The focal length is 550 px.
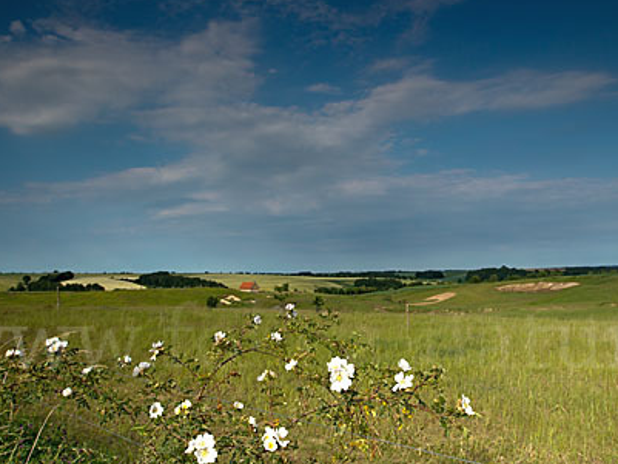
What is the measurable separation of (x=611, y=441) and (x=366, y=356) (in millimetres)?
5662

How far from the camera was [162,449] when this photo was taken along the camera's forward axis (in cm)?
373

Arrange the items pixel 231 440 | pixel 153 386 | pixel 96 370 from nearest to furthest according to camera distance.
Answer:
1. pixel 231 440
2. pixel 153 386
3. pixel 96 370

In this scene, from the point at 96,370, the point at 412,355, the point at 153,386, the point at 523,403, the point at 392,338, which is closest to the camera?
the point at 153,386

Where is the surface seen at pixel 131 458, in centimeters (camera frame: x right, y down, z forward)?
(-164, 211, 536)

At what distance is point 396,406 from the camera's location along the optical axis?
3.54m

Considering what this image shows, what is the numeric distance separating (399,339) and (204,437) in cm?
1077

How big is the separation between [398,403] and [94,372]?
284 centimetres

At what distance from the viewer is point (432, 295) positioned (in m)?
45.4

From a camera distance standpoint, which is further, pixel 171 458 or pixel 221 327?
pixel 221 327

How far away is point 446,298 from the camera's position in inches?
1721

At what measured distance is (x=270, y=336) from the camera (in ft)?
14.2

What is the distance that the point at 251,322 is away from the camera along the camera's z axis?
4604 mm

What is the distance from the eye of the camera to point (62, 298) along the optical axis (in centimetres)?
3059

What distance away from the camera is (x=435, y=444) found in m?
5.91

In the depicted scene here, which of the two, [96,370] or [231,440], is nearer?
[231,440]

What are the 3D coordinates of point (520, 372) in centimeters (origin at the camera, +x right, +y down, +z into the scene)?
(359, 238, 926)

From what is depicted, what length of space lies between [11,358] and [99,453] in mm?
1531

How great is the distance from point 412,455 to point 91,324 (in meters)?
12.3

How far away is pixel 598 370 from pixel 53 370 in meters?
8.50

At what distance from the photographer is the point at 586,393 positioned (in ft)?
25.0

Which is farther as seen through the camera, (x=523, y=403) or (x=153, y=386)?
(x=523, y=403)

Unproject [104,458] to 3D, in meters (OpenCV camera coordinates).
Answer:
(-1.43, 1.59, 4.05)
